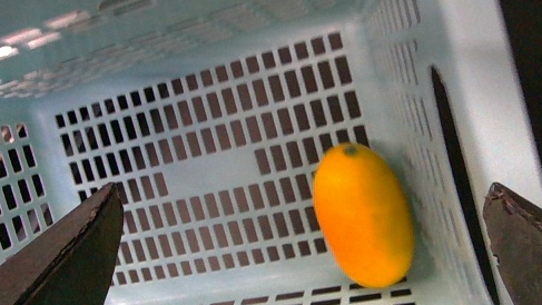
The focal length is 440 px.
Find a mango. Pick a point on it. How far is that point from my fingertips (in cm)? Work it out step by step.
Where the fingertips would meet: pixel (291, 194), depth ≈ 10.0 cm
Mango: pixel (362, 212), depth ≈ 30.2 cm
Forward = object depth - fingertip depth = 30.2 - 10.0 = 20.2 cm
Right of the fingertips ≈ 6.4 cm
Down from the fingertips ≈ 5.8 cm
Distance = sqrt(forward^2 + right^2 + down^2) = sqrt(20.2^2 + 6.4^2 + 5.8^2) = 22.0 cm
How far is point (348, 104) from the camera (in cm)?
35.8
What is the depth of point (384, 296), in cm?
31.7
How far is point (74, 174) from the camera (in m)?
0.410
